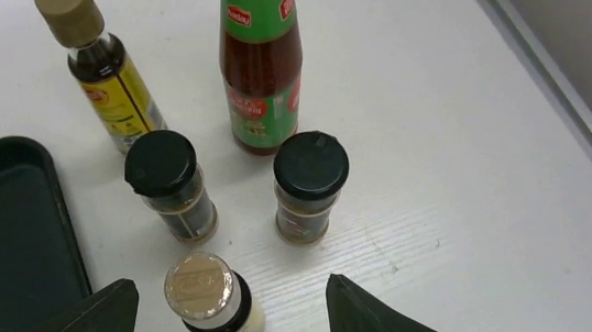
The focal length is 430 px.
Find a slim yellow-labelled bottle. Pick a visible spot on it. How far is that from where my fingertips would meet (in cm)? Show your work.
Where the fingertips would meet: pixel (230, 287), depth: about 14.9 cm
Slim yellow-labelled bottle: pixel (100, 63), depth: about 25.9 cm
Forward = object depth - fingertip depth = 25.9 - 14.9 = 11.0 cm
Right of the fingertips: about -8.2 cm
Down from the fingertips: about -12.1 cm
Distance = sqrt(forward^2 + right^2 + down^2) = sqrt(11.0^2 + (-8.2)^2 + (-12.1)^2) = 18.3 cm
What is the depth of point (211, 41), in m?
0.39
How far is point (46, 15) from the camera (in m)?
0.22
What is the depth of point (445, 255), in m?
0.32
